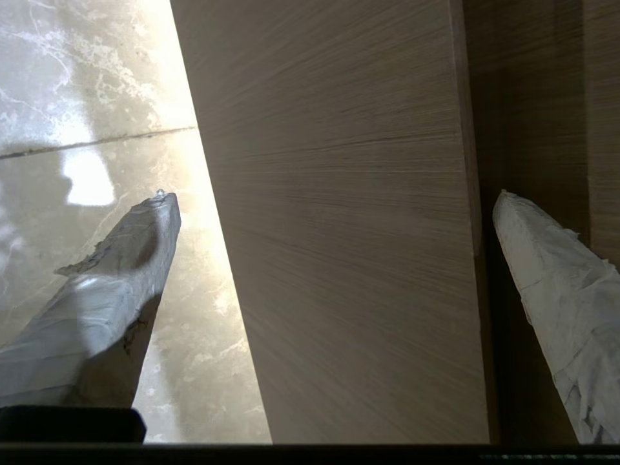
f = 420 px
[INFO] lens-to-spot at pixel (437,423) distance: 15.8 centimeters.
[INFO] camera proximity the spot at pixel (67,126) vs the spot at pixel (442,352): The spot at pixel (442,352).
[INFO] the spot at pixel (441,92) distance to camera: 11.6 centimeters.
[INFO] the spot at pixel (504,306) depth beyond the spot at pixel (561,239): 3.7 centimeters.
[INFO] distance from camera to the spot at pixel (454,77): 11.1 centimeters.
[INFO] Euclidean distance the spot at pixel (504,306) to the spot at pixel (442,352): 2.8 centimeters.
